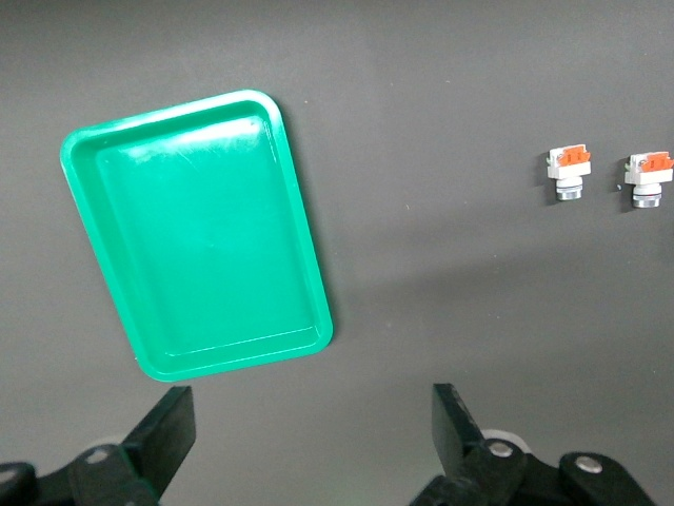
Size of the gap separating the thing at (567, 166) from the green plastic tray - 29.4 cm
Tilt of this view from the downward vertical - 14 degrees
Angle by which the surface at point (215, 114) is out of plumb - 31 degrees
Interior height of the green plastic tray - 2.8 cm
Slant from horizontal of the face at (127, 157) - 0 degrees
